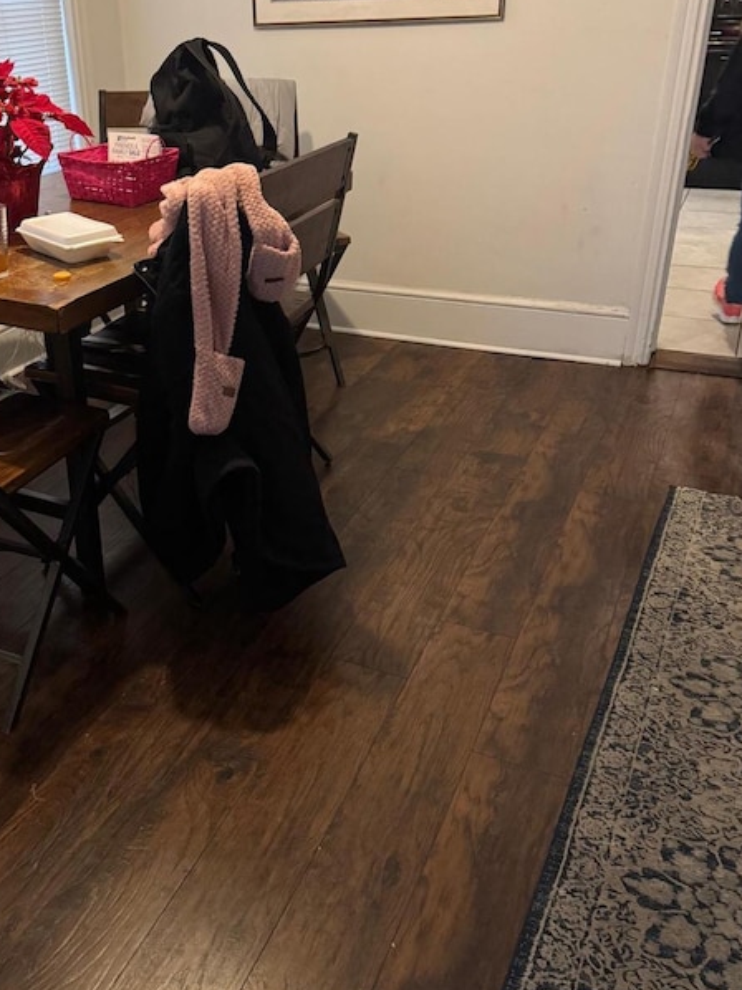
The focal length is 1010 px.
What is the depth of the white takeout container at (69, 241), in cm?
207.0
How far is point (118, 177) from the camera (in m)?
2.502
